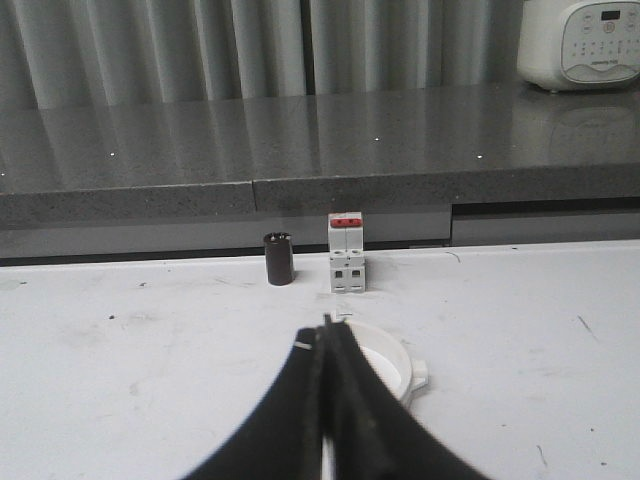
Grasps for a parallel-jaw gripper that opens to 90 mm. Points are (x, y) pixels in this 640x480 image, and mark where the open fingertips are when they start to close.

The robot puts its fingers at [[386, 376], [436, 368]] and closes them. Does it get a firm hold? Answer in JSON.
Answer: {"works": true}

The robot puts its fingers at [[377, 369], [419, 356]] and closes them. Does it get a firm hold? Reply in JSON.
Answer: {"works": true}

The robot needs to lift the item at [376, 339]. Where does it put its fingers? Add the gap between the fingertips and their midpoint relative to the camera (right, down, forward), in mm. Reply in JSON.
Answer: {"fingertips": [[369, 373], [427, 353]], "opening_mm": 54, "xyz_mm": [66, 108, 394]}

